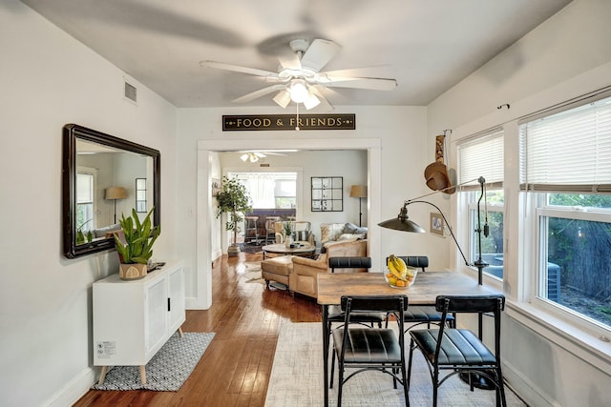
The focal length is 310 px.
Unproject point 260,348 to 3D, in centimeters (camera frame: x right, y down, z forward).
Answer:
(-44, 139, 297)

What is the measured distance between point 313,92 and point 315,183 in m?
5.20

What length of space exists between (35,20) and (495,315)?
129 inches

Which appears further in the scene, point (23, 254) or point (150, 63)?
point (150, 63)

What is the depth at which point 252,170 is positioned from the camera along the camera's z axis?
7.77m

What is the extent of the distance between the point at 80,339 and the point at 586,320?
3306 mm

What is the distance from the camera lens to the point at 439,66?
2668 mm

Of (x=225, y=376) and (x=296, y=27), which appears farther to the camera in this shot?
(x=225, y=376)

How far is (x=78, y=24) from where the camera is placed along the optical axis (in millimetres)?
2016

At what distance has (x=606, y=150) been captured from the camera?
5.21 feet

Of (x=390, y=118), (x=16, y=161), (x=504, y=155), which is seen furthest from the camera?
(x=390, y=118)

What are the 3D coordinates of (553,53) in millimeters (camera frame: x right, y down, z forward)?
(1511, -914, 1886)

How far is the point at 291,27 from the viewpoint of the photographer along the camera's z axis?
203cm

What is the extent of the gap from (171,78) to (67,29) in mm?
920

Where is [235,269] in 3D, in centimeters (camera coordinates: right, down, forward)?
(-140, 131, 617)

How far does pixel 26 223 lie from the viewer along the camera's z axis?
183 cm

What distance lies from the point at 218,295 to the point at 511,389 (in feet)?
11.7

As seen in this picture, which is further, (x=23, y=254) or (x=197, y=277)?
(x=197, y=277)

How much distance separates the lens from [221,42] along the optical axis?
224 centimetres

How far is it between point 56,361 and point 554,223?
3421 mm

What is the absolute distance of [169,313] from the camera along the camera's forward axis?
2.83m

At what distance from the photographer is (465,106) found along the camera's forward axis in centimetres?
292

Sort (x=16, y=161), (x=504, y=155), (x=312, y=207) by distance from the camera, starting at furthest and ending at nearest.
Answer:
(x=312, y=207) → (x=504, y=155) → (x=16, y=161)
